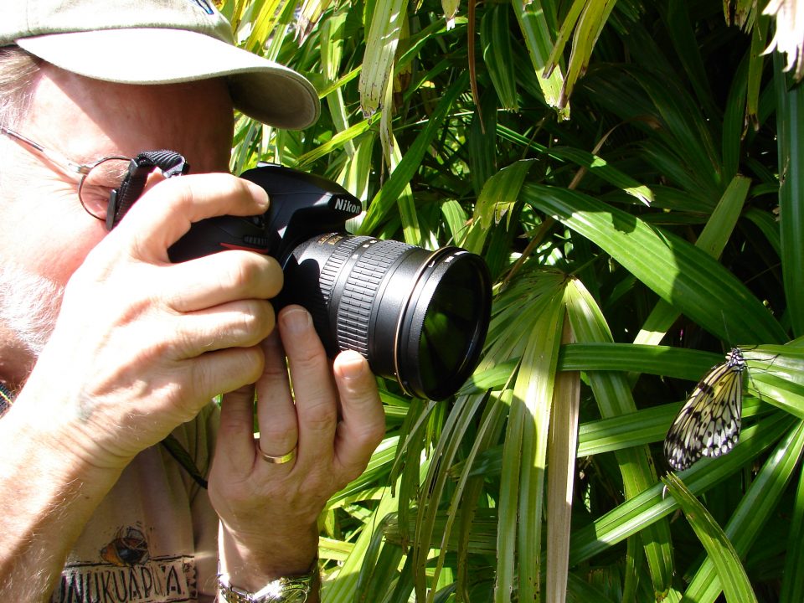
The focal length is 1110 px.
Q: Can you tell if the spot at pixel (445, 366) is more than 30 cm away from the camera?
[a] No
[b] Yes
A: b
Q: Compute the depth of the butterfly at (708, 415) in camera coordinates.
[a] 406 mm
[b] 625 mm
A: b
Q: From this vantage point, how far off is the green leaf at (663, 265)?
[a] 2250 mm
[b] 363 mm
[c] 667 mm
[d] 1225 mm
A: c
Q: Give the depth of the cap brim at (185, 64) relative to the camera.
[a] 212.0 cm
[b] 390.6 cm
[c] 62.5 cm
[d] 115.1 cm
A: c
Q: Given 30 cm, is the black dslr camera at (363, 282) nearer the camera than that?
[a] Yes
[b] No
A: b
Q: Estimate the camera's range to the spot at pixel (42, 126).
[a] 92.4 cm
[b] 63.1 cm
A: b
